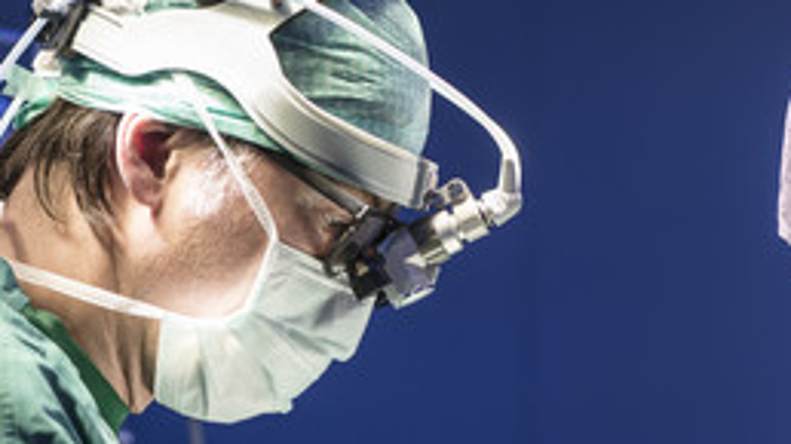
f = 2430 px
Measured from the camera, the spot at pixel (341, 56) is 1.22 m away.
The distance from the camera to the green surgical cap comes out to 1.21 m.
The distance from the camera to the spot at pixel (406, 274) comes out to 1.24 m.
